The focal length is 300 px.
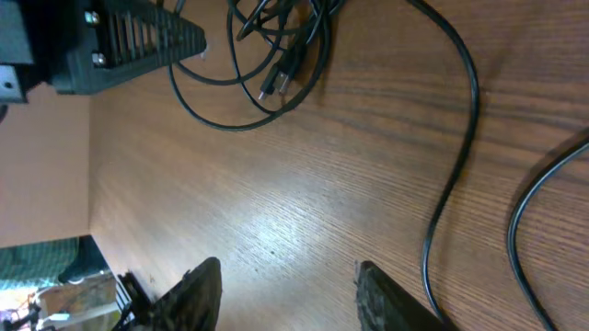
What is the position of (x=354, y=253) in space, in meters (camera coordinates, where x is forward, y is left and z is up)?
(0.192, -0.041, -0.057)

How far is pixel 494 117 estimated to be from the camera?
0.445 ft

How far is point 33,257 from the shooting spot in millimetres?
1148

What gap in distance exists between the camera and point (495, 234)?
13.6 centimetres

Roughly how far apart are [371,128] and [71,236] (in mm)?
875

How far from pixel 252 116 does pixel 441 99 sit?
16.0 cm

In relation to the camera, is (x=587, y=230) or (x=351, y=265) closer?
(x=587, y=230)

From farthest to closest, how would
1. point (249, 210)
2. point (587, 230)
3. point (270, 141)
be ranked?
point (249, 210) → point (270, 141) → point (587, 230)

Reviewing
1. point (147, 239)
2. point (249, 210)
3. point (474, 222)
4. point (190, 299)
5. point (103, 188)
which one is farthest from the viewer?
point (103, 188)

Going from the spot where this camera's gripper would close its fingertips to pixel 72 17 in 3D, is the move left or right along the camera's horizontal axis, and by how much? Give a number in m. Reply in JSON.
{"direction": "left", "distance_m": 0.116}

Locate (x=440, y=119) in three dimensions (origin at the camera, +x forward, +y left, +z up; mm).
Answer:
(153, -76, 23)

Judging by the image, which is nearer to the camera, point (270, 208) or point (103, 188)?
point (270, 208)

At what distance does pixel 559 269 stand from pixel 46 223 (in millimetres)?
936

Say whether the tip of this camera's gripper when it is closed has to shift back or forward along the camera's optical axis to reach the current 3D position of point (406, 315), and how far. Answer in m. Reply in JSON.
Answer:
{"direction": "back", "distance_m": 0.034}

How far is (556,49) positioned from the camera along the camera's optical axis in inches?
4.73

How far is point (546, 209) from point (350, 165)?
0.100 meters

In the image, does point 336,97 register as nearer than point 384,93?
No

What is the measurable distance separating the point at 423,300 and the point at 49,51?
0.241 meters

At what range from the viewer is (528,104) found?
0.127m

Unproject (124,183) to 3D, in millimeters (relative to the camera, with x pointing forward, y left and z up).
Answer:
(557, 313, -36)

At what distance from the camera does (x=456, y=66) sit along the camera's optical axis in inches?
5.77

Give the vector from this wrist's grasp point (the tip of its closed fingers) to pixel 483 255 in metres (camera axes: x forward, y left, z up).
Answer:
(0.045, -0.091, -0.008)

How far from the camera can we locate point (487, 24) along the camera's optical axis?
137 mm

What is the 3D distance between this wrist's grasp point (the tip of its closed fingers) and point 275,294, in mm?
172

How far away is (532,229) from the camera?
127mm

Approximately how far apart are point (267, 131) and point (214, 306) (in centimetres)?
18.0

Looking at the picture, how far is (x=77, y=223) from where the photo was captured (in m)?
0.768
